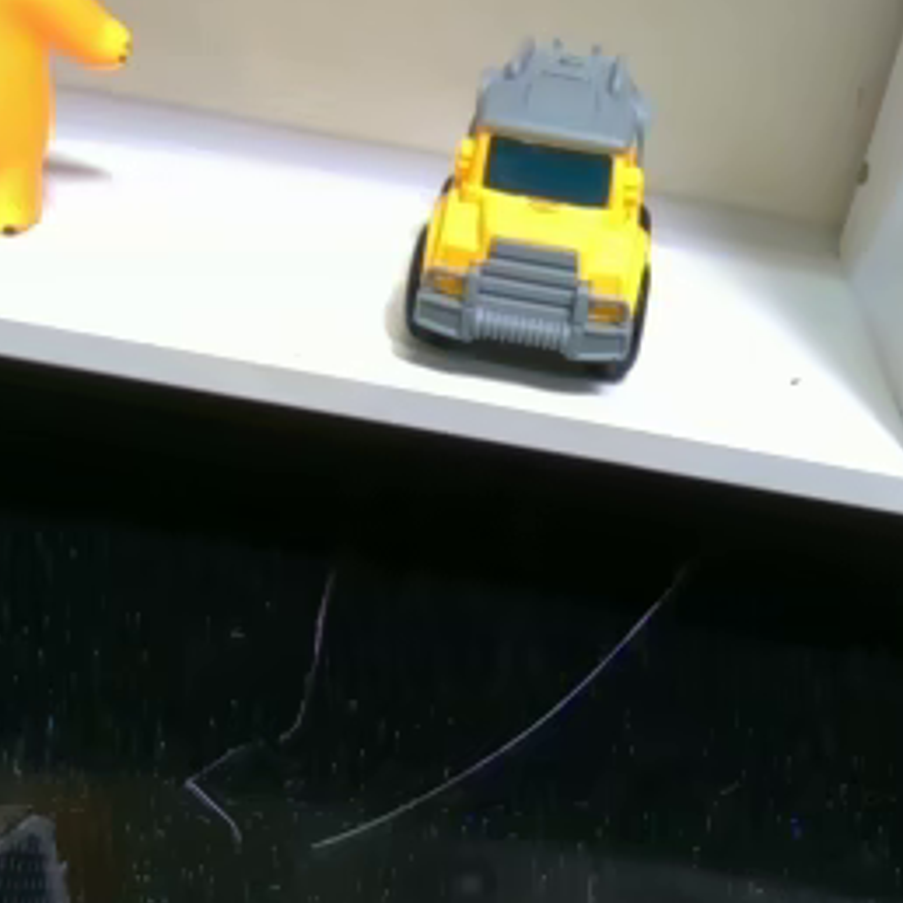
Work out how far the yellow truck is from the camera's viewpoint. Maybe 283mm.
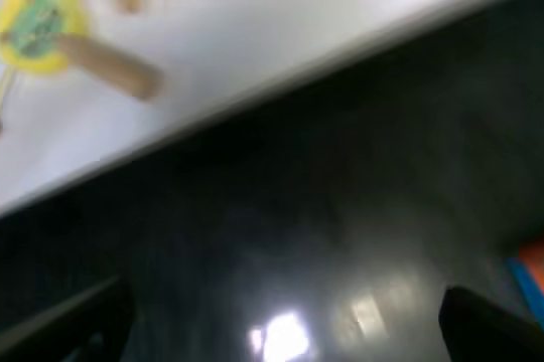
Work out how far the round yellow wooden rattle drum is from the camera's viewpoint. Maybe 188mm.
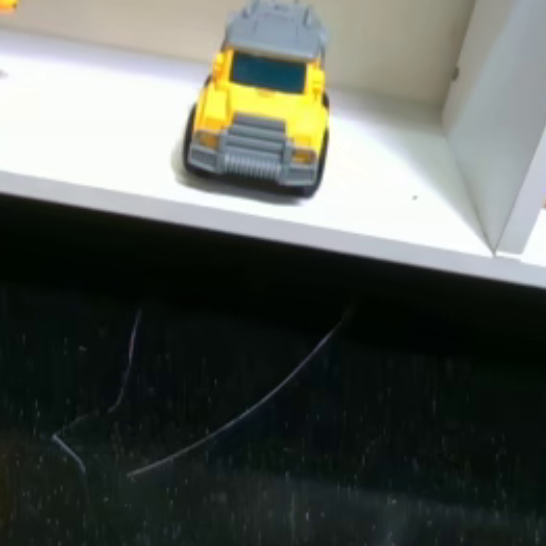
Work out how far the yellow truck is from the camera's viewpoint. Maybe 282mm.
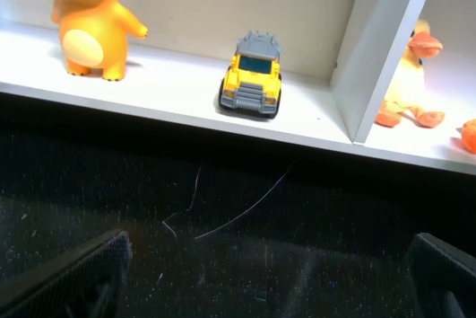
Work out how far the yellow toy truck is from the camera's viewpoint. Maybe 281mm.
